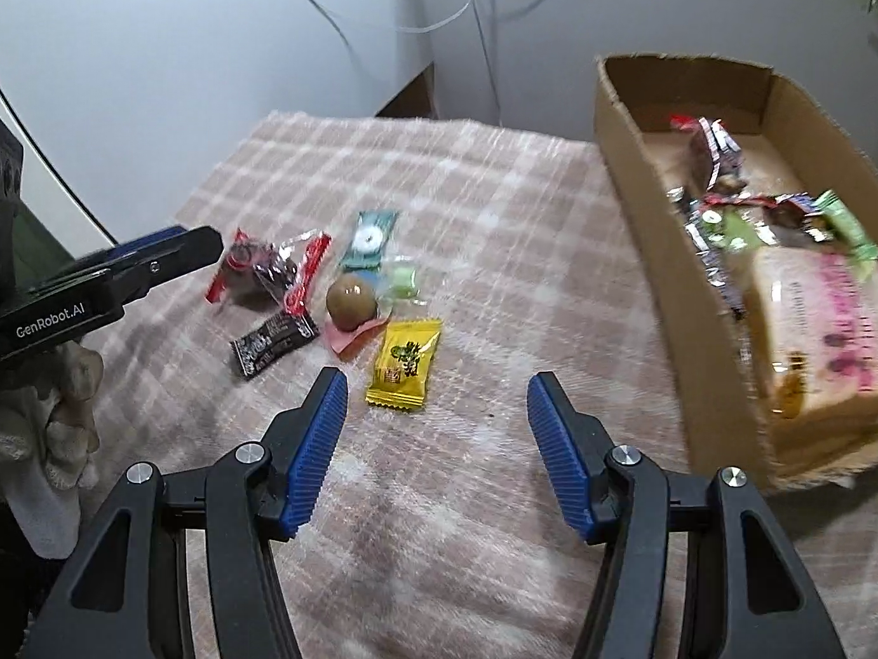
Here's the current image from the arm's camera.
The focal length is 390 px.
**Question:** What's the camera's distance to the yellow candy packet? No need to be exact. Reply in plain English.
**Answer:** Somewhere near 0.18 metres.

**Question:** Is the yellow candy packet's width bigger than 0.01 metres?
**Answer:** Yes.

